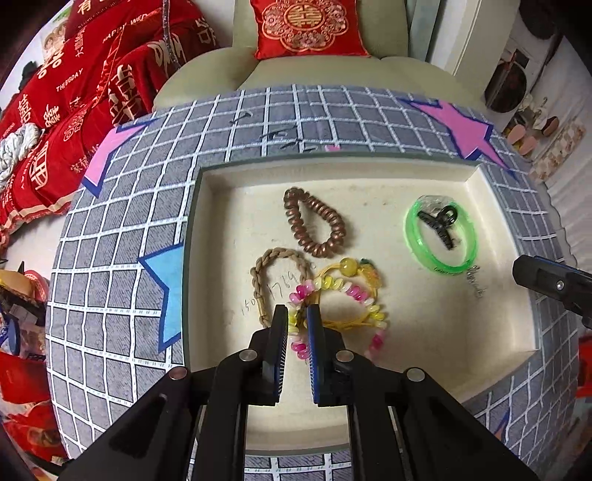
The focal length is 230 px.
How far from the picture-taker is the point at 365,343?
147mm

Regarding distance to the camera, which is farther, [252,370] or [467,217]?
[467,217]

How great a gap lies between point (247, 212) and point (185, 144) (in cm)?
14.4

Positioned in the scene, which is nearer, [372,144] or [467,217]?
[467,217]

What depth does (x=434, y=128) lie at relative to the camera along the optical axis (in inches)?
9.94

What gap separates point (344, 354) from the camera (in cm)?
7.9

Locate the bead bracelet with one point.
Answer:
(340, 307)

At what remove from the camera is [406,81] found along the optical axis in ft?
1.601

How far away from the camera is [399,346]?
14.6cm

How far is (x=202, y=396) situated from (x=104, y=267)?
200 mm

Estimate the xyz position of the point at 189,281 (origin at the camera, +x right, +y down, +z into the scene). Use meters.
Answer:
(-0.072, 0.019, 0.139)

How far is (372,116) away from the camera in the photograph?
0.825ft

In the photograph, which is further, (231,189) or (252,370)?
(231,189)

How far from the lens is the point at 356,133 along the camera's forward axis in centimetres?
23.5

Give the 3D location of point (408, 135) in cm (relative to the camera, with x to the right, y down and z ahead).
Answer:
(14.0, -15.0, 24.0)

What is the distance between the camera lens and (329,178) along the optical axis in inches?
7.87

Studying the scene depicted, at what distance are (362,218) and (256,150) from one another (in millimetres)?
130

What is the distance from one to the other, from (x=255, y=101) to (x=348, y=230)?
233mm
